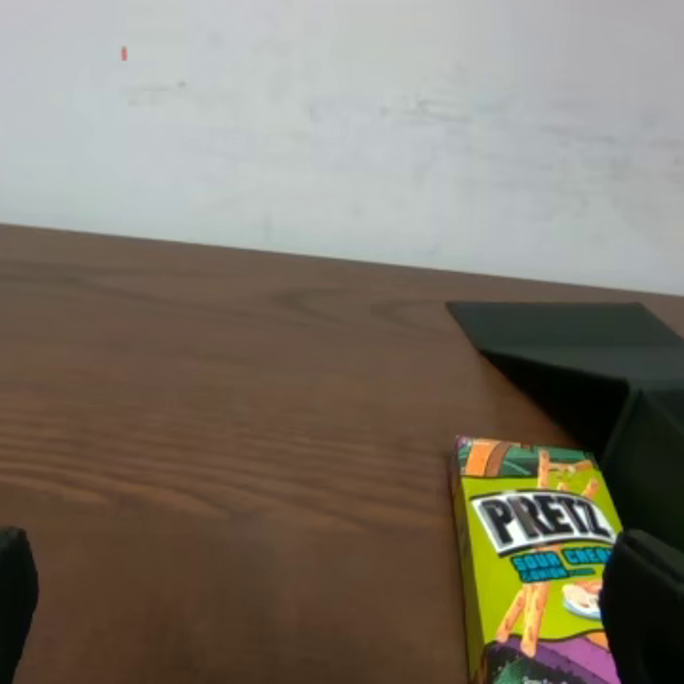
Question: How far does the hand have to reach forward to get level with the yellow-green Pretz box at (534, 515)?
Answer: 0.157 metres

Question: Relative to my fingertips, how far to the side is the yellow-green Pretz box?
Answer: 0.105 metres right

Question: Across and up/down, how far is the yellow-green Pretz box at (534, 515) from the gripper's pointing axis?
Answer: 0.105 metres right / 0.130 metres down

